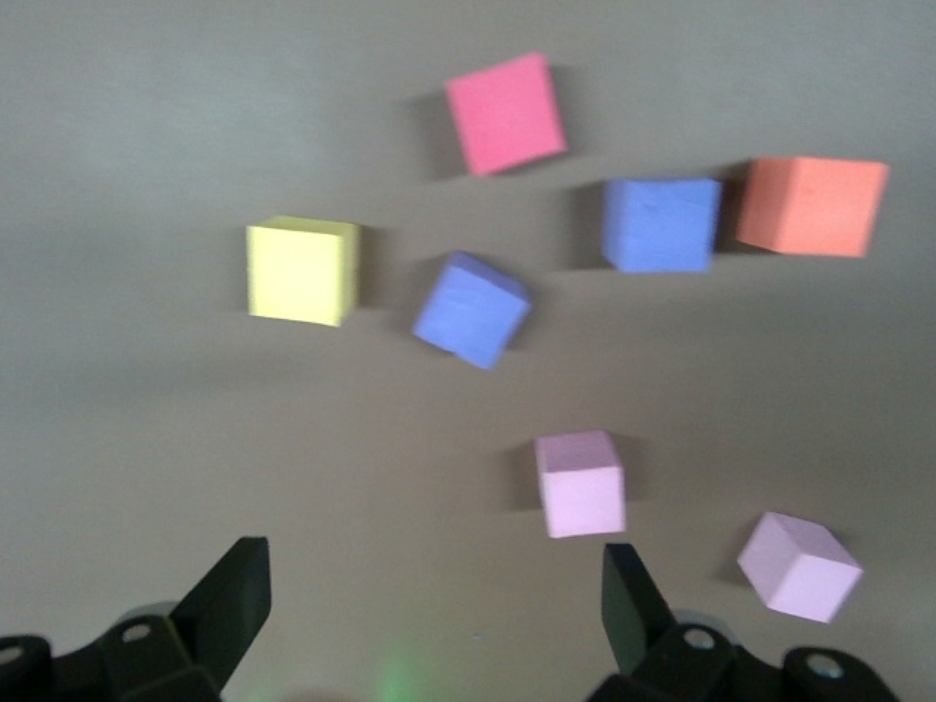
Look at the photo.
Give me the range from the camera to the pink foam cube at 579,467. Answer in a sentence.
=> The pink foam cube at 579,467 sits about 45.4 centimeters away.
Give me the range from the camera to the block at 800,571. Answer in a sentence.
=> The block at 800,571 sits about 48.2 centimeters away.
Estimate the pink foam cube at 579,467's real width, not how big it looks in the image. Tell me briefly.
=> Somewhere near 6.7 centimeters.
